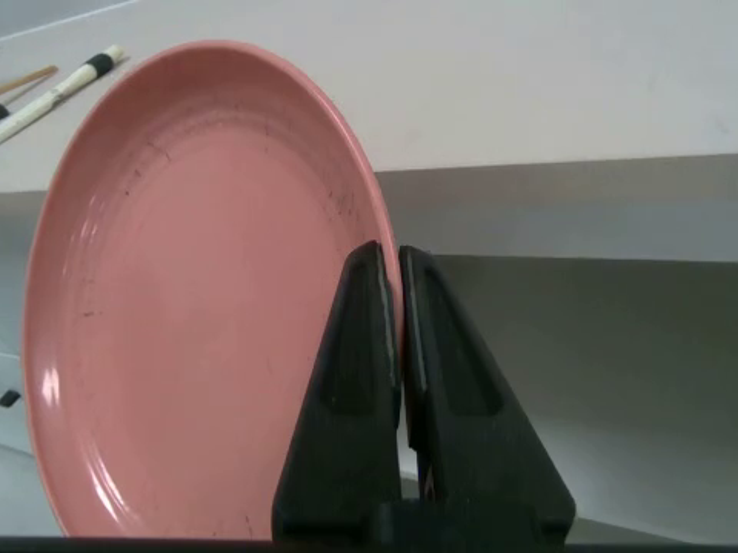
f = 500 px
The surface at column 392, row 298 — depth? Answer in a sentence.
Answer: The surface at column 392, row 298 sits about 0.107 metres away.
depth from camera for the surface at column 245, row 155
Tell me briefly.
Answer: 0.157 metres from the camera.
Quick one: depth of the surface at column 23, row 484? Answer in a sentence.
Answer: I'd estimate 1.198 metres.
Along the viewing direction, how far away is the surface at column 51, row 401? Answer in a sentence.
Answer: That's 0.184 metres.
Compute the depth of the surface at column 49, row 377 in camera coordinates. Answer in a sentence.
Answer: It's roughly 0.186 metres from the lens.
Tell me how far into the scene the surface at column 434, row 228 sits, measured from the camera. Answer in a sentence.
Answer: I'd estimate 0.260 metres.
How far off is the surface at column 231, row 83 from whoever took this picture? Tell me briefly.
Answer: Estimated at 0.150 metres.
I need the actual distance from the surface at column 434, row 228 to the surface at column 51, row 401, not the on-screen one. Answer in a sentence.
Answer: I'd say 0.185 metres.
